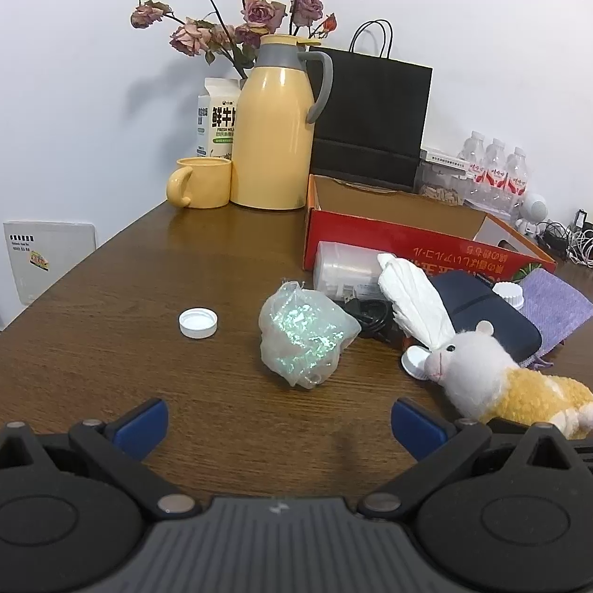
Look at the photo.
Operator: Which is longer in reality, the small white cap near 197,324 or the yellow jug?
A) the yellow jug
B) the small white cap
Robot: A
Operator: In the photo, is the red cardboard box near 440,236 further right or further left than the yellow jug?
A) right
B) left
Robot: A
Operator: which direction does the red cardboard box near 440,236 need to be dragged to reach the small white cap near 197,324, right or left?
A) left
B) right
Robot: A
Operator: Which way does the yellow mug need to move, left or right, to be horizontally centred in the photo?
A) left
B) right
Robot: B
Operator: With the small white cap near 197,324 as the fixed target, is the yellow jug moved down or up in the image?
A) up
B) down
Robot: B
